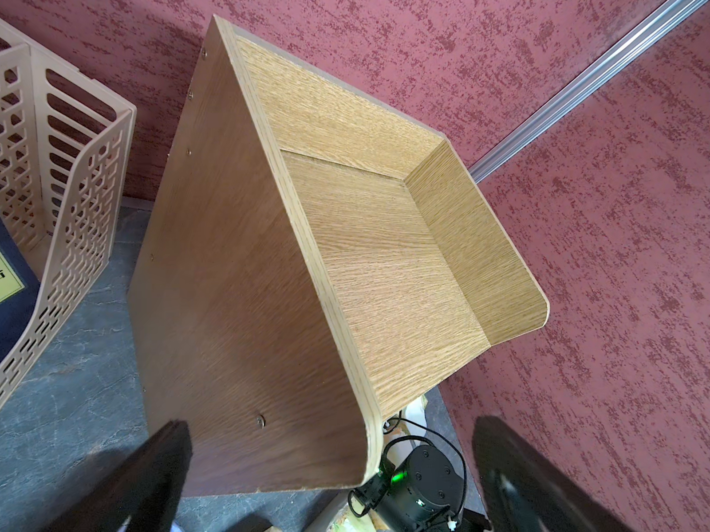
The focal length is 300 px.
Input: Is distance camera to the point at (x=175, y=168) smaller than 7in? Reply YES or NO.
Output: NO
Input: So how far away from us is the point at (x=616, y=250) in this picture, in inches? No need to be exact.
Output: 25in
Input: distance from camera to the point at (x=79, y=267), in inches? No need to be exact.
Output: 13in
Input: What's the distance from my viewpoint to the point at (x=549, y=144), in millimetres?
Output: 721mm
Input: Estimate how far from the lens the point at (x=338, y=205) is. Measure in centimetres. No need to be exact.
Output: 32cm
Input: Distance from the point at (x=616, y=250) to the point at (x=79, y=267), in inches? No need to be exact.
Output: 35in
